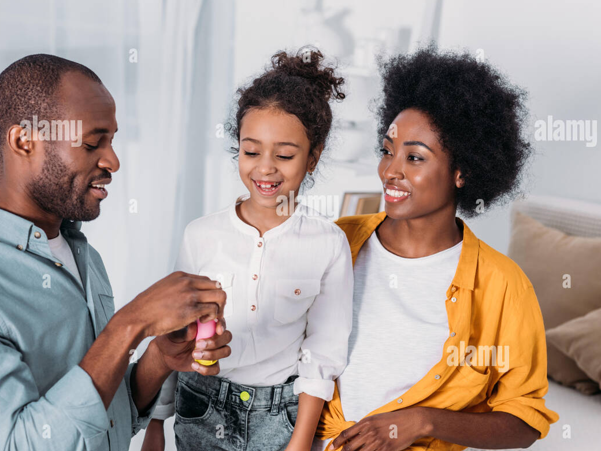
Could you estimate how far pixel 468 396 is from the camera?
1546mm

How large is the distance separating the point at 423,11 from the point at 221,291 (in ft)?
8.64

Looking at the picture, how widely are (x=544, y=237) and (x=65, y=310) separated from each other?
2.00m

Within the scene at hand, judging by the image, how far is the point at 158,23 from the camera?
9.46 ft

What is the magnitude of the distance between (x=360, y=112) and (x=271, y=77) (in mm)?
1828

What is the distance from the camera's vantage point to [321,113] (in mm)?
1543

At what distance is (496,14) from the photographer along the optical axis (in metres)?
3.16

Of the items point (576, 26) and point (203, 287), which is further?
point (576, 26)

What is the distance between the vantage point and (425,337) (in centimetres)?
155

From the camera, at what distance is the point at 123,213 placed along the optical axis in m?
2.90

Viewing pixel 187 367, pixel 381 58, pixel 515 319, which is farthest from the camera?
pixel 381 58

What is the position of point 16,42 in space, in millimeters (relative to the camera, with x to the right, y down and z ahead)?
(-1093, -704, 2555)

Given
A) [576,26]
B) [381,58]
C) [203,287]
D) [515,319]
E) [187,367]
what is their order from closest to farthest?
[203,287], [187,367], [515,319], [381,58], [576,26]

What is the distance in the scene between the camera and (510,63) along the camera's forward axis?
3.07 metres

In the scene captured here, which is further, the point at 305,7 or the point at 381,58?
the point at 305,7

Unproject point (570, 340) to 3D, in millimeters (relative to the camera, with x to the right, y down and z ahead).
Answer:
(935, 399, 2265)

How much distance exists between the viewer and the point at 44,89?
1.14 meters

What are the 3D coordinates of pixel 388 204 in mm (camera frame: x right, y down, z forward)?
(212, -51, 1589)

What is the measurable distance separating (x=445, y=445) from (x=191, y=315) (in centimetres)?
84

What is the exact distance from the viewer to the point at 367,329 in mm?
1573

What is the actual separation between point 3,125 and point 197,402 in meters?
0.74

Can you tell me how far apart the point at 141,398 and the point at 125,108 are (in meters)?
1.77

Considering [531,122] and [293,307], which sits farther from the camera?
[531,122]
